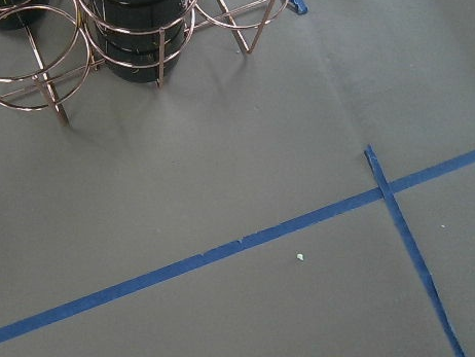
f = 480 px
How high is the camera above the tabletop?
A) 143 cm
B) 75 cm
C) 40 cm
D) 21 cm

C

